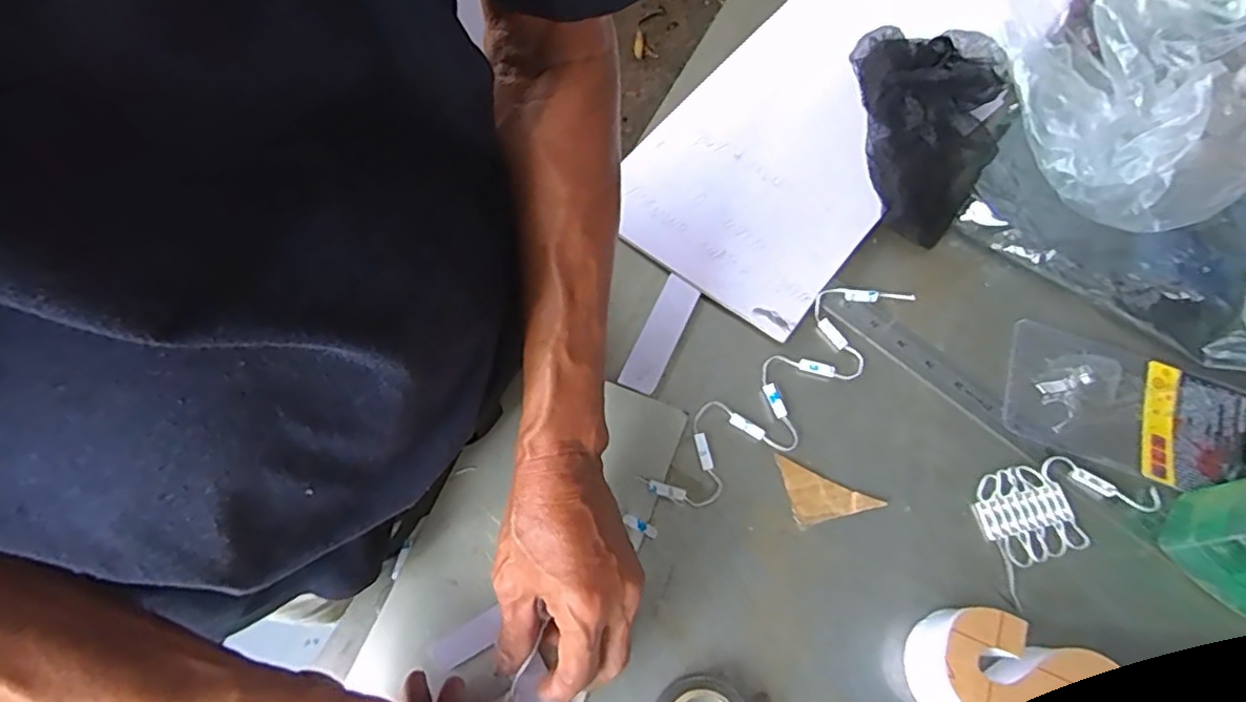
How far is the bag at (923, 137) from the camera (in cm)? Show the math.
Edges: (932, 37), (932, 246)
Actual span ≈ 18.0 cm
Apparent span = 246 − 37 = 209 px
Focal length ≈ 640 px
Distance from the camera = focal length × actual span ÷ apparent span = 640 × 18.0 ÷ 209 = 55.1 cm
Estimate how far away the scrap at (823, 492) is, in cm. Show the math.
Edges: (775, 455), (886, 506)
Actual span ≈ 8.5 cm
Apparent span = √((886 − 775)² + (506 − 455)²) = 122 px
Distance from the camera = focal length × actual span ÷ apparent span = 640 × 8.5 ÷ 122 = 44.6 cm
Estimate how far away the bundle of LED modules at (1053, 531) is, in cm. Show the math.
Edges: (1009, 596), (1157, 490)
Actual span ≈ 12.8 cm
Apparent span = √((1157 − 1009)² + (596 − 490)²) = 182 px
Distance from the camera = focal length × actual span ÷ apparent span = 640 × 12.8 ÷ 182 = 45.0 cm
